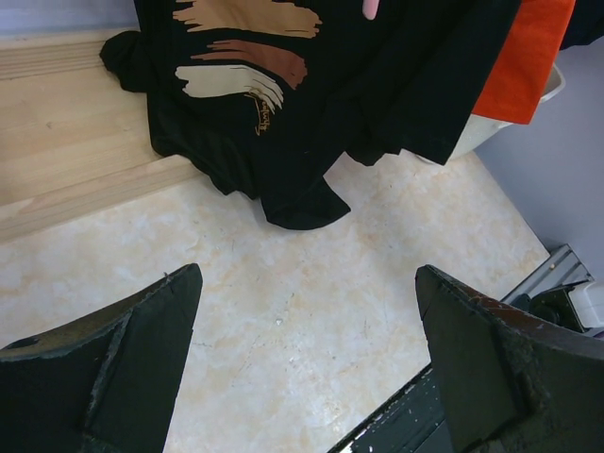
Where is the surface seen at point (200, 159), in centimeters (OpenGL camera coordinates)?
(-14.0, 8.9, -48.4)

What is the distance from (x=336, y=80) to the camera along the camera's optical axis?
0.384 metres

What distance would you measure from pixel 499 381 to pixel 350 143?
0.373m

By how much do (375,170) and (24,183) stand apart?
0.527 meters

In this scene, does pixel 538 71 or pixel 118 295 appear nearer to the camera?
pixel 538 71

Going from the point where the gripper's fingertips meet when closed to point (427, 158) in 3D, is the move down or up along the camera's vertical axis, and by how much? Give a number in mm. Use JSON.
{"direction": "up", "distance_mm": 81}

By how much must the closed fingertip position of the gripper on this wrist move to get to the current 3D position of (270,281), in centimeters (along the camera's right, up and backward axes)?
(-5.2, -5.7, -36.3)

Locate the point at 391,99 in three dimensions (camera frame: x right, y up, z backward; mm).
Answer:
(76, 115, -332)

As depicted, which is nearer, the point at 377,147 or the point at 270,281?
the point at 377,147

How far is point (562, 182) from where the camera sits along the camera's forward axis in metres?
0.757

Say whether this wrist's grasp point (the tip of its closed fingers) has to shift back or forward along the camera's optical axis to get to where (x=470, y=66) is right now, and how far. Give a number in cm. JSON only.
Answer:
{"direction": "forward", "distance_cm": 13.6}

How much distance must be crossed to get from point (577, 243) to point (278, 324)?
2.273ft

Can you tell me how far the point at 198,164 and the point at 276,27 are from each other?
0.195 meters

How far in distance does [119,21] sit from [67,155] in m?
0.288

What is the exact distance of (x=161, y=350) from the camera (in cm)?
11.0

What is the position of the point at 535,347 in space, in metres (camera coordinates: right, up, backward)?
(0.045, -0.023, -0.071)

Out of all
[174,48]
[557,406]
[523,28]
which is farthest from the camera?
[174,48]

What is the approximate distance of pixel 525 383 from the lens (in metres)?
0.074

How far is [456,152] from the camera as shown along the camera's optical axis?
0.741 metres

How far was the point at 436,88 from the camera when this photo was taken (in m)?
0.303

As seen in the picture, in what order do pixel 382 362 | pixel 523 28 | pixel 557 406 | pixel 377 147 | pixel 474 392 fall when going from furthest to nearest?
pixel 382 362 → pixel 377 147 → pixel 523 28 → pixel 474 392 → pixel 557 406

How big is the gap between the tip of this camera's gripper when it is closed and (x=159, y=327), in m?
0.062

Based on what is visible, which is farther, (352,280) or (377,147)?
(352,280)

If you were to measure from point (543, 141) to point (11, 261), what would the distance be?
913 mm

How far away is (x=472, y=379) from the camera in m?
0.098

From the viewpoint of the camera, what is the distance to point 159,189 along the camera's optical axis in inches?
19.77

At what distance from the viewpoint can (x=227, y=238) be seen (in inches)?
20.28
